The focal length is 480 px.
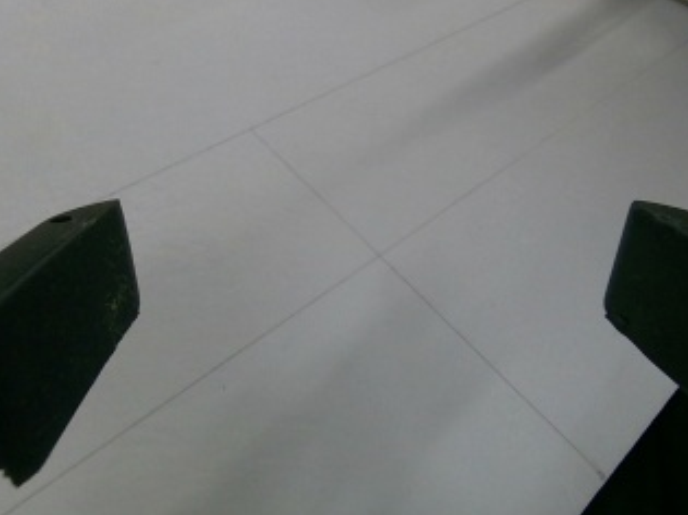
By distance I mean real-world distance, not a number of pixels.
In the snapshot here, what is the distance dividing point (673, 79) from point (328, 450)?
0.949ft

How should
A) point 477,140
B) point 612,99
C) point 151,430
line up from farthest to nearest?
point 612,99 > point 477,140 > point 151,430

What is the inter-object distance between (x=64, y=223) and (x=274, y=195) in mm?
134

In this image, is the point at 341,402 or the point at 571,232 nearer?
the point at 341,402

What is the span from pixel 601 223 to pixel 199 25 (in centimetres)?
24.2

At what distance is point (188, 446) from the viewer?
0.148 meters

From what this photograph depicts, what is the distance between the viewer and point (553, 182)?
224 millimetres

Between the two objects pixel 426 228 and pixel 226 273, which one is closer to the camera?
pixel 226 273

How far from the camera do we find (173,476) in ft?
0.467

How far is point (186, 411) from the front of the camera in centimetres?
15.3

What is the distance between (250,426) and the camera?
0.152 meters

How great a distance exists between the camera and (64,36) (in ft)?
0.851

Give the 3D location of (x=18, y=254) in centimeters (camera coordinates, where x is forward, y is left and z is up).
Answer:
(6.7, 4.6, 0.0)

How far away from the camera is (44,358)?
63mm

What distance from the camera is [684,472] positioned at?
0.156 m

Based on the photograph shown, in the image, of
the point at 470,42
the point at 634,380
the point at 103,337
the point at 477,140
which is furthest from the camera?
the point at 470,42

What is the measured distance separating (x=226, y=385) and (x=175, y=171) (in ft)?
0.336

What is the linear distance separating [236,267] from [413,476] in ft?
0.322

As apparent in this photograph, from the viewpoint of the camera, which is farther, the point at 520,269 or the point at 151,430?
the point at 520,269

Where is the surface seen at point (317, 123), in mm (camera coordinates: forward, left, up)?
(235, 13, 67)

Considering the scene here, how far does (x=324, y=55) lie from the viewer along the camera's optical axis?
0.267 meters

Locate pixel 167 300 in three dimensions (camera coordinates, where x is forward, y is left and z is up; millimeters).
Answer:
(175, 66, -16)

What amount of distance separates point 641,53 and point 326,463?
0.304 metres
